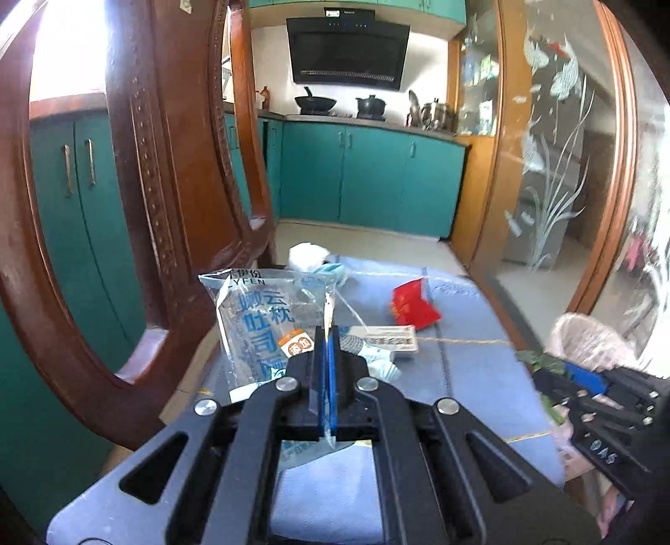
> Is the point at (398, 207) nearer the camera than the point at (168, 143), or is it the reverse?
Pretty sure it's the point at (168, 143).
> How far is the point at (532, 160) from where the picture was taken? Round it.
It's about 77 cm away.
> Under 300 cm from the camera, the point at (332, 174)?
yes
> Which one is more in the foreground, the point at (337, 432) or the point at (133, 371)?
The closer one is the point at (337, 432).
> How much distance separates the camera from the point at (329, 232)? Round it.
The point at (329, 232) sits about 178 cm away.
